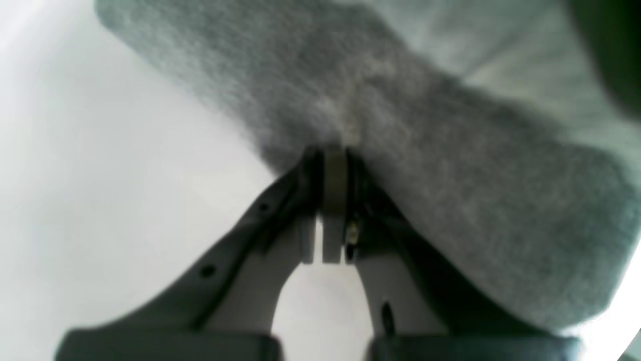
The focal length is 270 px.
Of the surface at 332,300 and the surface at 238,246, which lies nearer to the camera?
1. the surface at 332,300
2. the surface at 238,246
2.
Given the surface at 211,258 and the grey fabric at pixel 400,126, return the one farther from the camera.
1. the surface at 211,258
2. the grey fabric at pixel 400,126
2.
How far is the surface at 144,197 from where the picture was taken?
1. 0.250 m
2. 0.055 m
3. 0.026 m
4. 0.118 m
4.
